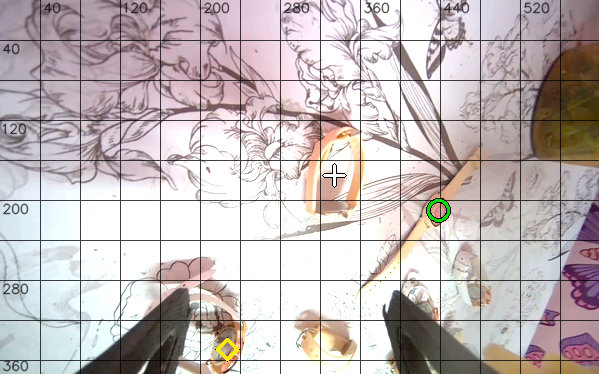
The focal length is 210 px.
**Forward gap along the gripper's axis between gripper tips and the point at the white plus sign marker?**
roughly 10.5 cm

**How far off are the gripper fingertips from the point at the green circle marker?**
roughly 22.0 cm

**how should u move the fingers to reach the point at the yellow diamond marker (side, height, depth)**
left 4.5 cm, then down 8.2 cm, then forward 2.3 cm

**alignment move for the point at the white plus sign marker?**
right 3.9 cm, then up 1.1 cm

